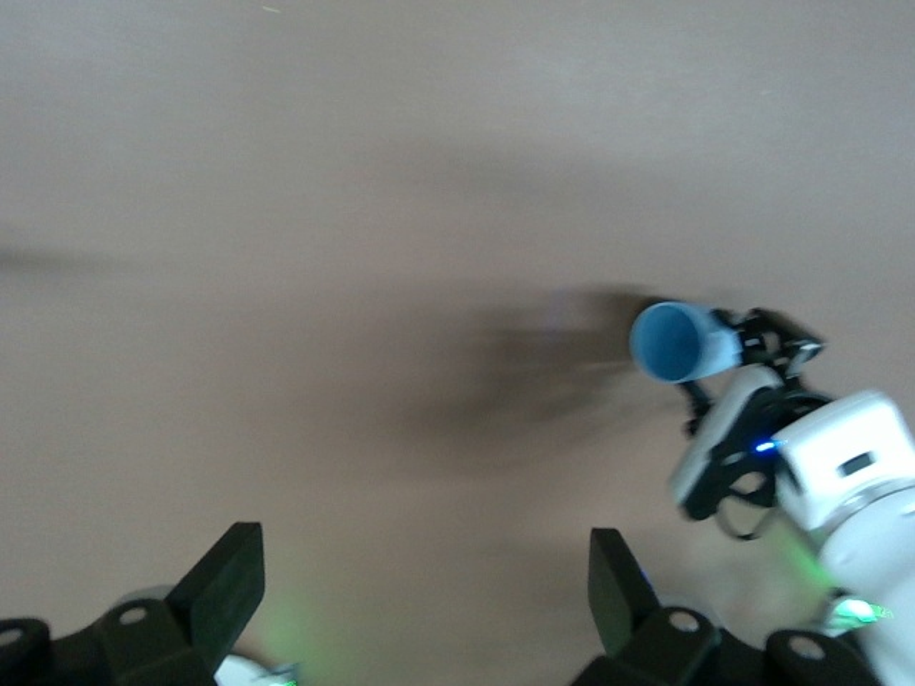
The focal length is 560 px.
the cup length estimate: 105 millimeters
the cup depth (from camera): 498 millimeters
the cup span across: 70 millimeters
